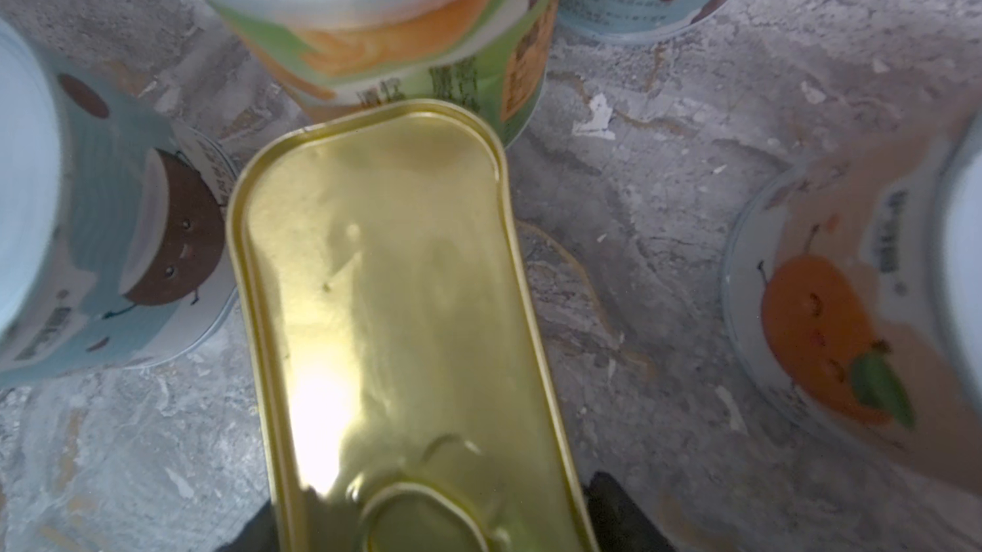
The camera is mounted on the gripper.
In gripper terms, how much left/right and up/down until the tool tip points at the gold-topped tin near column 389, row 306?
Along its own axes, the gripper should go toward the gold-topped tin near column 389, row 306 by 9 millimetres to the left and 44 millimetres up.
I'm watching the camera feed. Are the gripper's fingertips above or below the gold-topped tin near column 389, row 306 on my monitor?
In the image, the gripper's fingertips are below the gold-topped tin near column 389, row 306.
